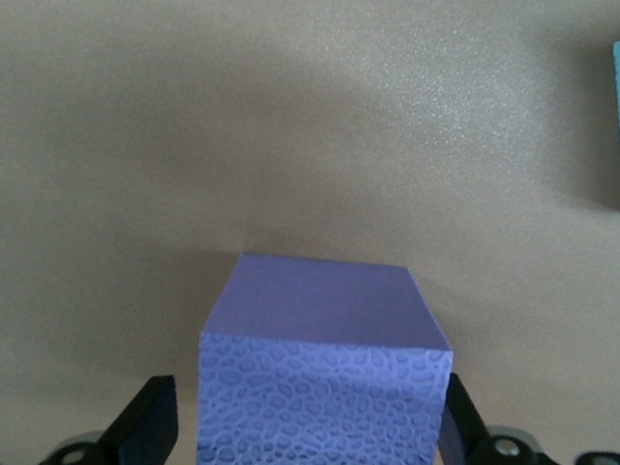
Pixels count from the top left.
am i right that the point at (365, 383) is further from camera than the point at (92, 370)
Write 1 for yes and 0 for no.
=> 0
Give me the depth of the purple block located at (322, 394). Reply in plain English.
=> Roughly 0.113 metres.
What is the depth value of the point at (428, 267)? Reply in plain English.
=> The point at (428, 267) sits about 0.164 metres away.
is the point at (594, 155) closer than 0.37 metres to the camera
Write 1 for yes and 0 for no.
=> 1
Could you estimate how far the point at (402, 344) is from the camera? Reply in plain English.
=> Somewhere near 0.113 metres.
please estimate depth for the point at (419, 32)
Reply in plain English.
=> It's about 0.143 metres away.
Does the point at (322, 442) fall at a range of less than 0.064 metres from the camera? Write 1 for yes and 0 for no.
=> 0
